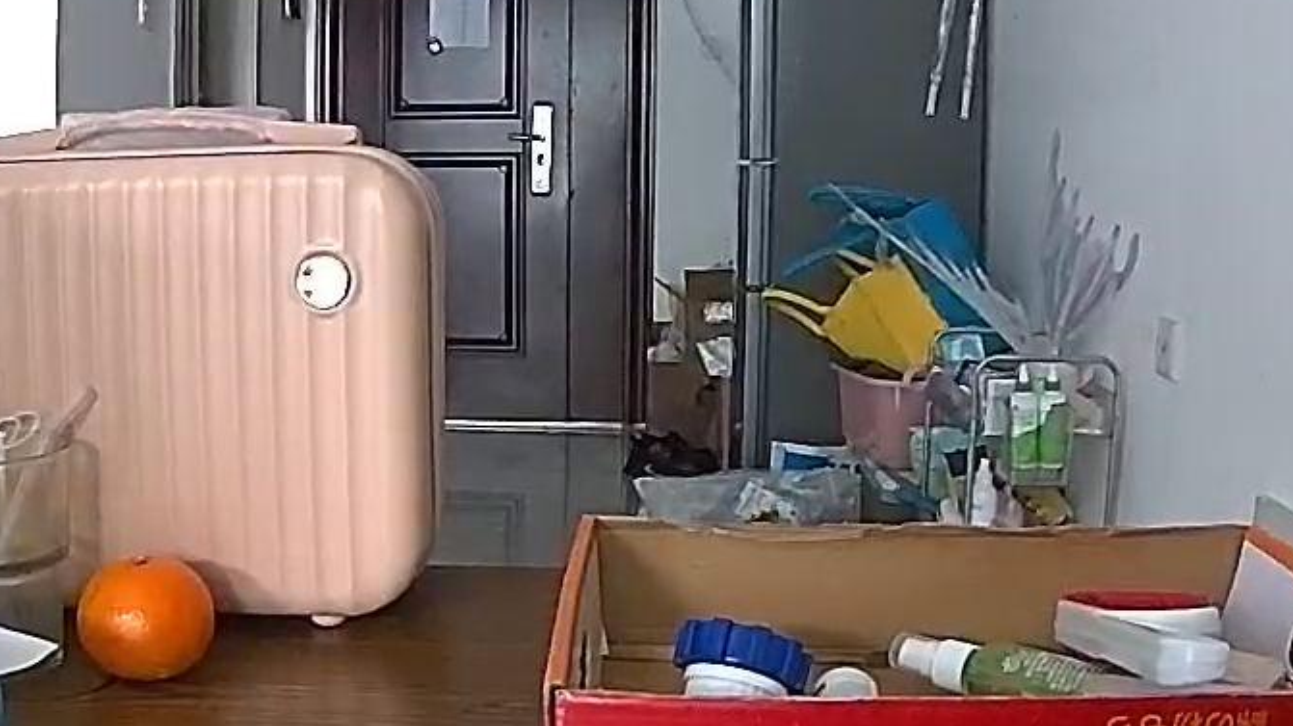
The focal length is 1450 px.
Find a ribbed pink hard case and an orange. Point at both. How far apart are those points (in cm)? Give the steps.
Ribbed pink hard case: pixel (224, 272), depth ≈ 67.2 cm
Orange: pixel (149, 619), depth ≈ 62.7 cm
Offset in the image plane ≈ 16.4 cm
Depth offset = 67.2 - 62.7 = 4.5 cm
Total distance = sqrt(offset in the image plane^2 + depth offset^2) = sqrt(16.4^2 + 4.5^2) = 17.0 cm
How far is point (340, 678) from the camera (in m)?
0.658
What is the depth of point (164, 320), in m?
0.676
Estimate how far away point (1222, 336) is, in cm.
187.3
